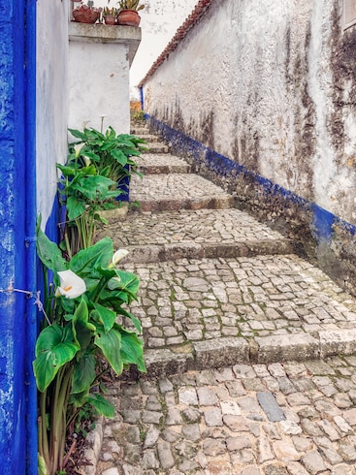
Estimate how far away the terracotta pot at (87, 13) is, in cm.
500.4
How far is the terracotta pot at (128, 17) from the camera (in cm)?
507.0
